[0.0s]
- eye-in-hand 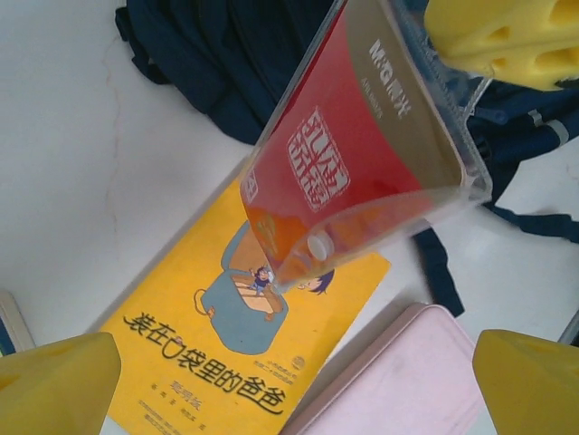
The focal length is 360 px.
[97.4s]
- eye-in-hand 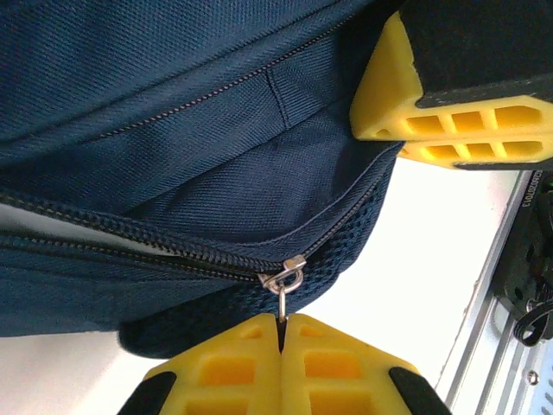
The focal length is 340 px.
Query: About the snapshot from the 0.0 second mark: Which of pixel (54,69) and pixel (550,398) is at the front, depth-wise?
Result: pixel (550,398)
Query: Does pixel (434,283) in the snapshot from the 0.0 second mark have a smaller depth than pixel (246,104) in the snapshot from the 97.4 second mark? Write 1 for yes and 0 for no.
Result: 0
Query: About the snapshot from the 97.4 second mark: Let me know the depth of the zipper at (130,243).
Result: about 3.2 inches
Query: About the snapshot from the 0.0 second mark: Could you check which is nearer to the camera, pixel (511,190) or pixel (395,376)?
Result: pixel (395,376)
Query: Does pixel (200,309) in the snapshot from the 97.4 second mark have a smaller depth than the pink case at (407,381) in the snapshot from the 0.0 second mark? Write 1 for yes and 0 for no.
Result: 1
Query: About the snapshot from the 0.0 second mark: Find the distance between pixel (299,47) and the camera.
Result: about 10.7 inches
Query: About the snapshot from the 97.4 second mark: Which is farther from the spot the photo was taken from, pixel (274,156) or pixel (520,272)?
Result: pixel (520,272)
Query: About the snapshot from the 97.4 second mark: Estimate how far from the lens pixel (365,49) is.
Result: about 4.6 inches
